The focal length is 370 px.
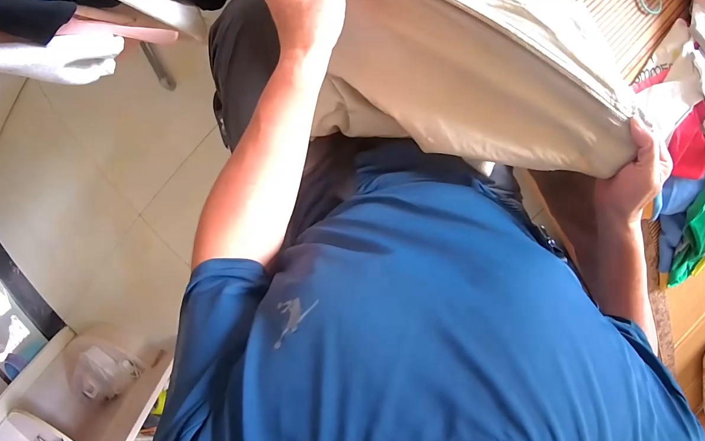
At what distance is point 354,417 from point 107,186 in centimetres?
107.7

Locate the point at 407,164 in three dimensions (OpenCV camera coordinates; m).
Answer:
(0.068, -0.068, 0.439)

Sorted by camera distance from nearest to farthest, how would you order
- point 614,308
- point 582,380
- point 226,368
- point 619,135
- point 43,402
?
point 582,380, point 226,368, point 619,135, point 614,308, point 43,402

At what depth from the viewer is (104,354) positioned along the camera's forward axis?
3.225ft

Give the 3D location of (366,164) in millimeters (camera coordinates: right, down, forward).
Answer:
(17, -67, 435)

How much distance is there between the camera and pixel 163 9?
1.403 ft

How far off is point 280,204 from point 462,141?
0.658ft

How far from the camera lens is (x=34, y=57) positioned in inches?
9.74

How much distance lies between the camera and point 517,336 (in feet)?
0.635

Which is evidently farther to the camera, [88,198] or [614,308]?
[88,198]

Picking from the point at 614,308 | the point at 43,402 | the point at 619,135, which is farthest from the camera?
the point at 43,402

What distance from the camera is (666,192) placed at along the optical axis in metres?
0.378

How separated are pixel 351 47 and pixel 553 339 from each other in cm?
36.4

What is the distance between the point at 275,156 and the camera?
1.081 feet

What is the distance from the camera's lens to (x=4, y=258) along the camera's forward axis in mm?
1020

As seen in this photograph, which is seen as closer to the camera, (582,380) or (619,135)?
(582,380)

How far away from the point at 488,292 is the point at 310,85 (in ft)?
0.792

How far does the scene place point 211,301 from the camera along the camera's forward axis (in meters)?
0.287

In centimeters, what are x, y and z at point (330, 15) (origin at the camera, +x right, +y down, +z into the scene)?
(-1.9, -18.5, 29.2)

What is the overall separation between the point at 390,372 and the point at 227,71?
42.9 centimetres

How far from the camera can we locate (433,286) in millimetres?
237

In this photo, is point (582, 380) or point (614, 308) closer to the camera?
point (582, 380)

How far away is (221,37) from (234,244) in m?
0.304
